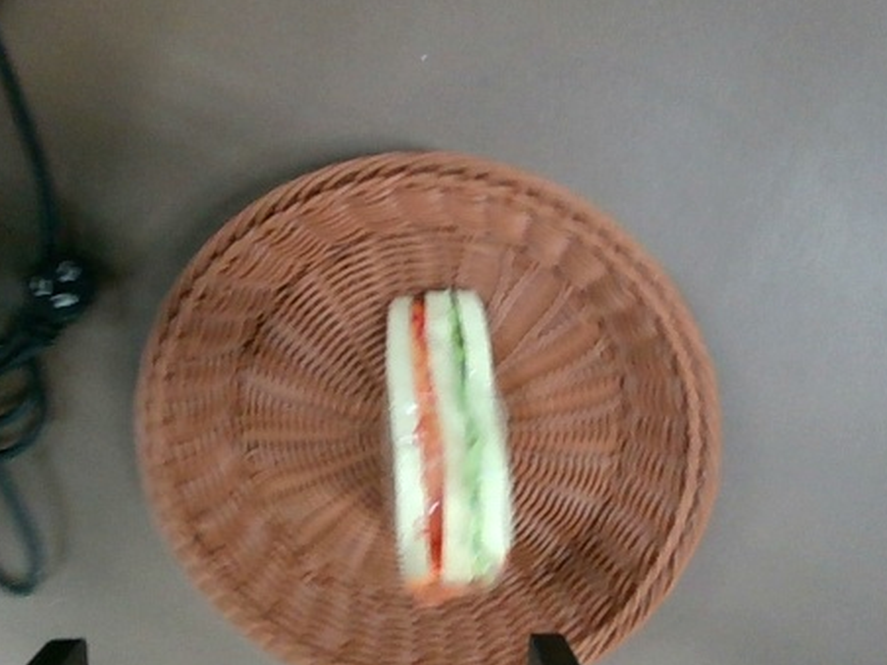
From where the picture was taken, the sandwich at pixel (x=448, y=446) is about 13.4 in away.
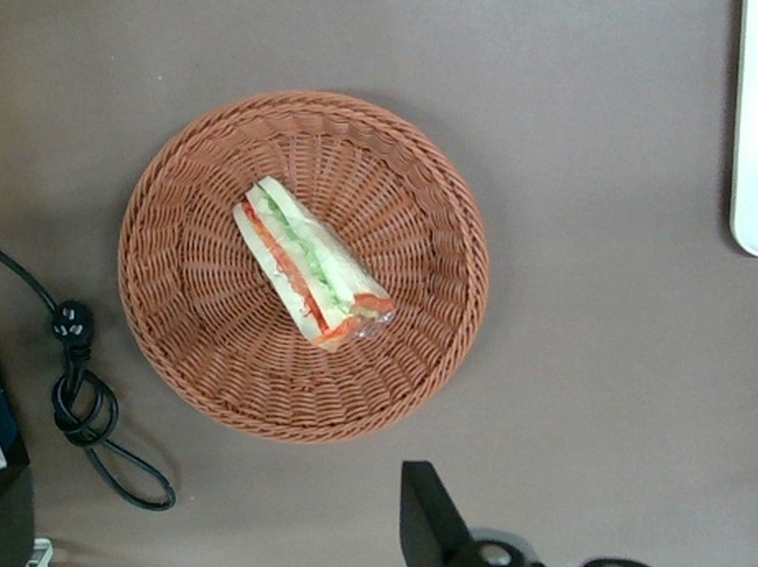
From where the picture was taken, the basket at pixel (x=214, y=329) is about 22.3 in away.
